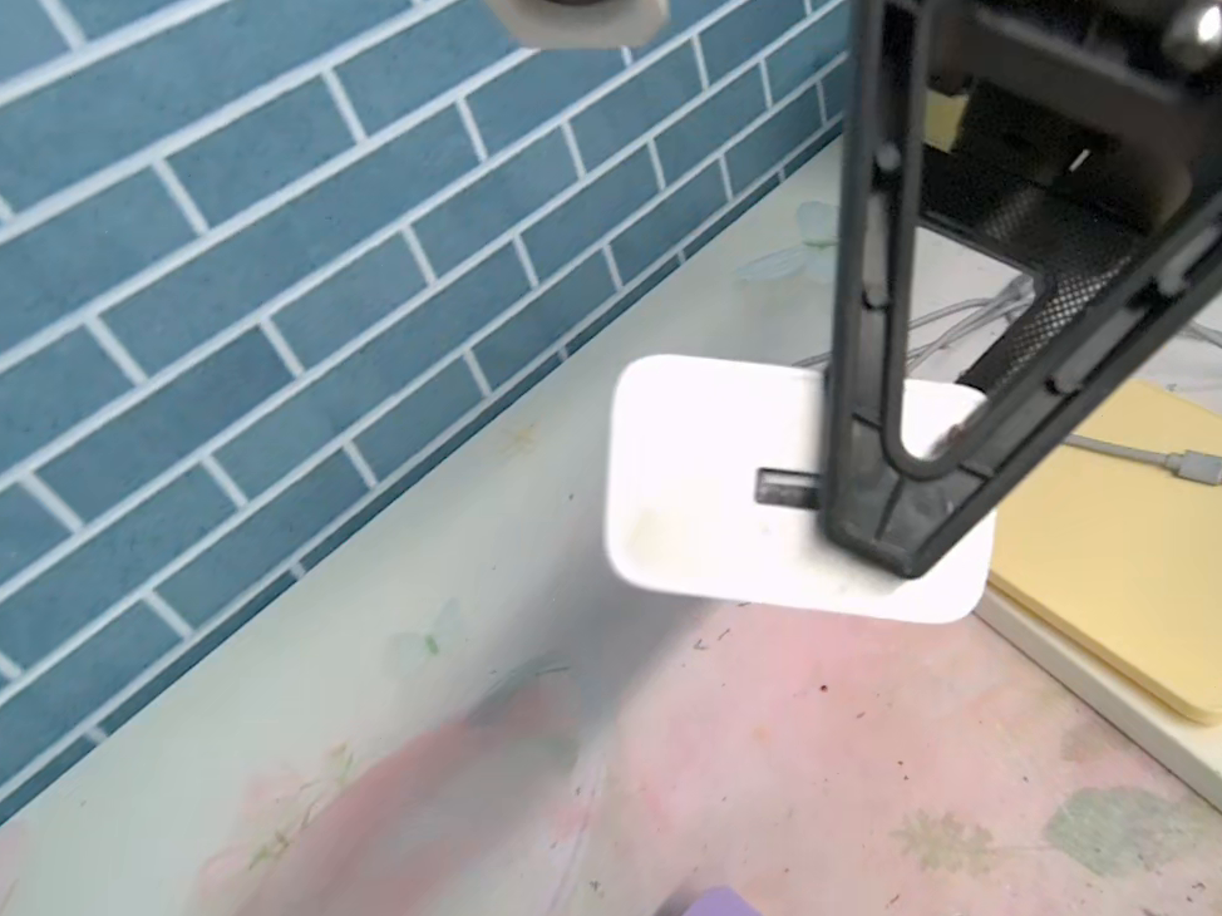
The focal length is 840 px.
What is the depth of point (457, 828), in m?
0.353
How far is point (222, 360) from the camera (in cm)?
44.0
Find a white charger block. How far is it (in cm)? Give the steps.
Position in the image: (715, 423)
Endpoints: (787, 606), (815, 372)
Size in pixels = √((815 − 787)² + (606 − 372)²) = 236 px
Physical size ≈ 3.1 cm
Depth = focal length × physical size / size in pixels = 840 × 3.1 / 236 = 11.0 cm
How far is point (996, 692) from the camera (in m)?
0.343
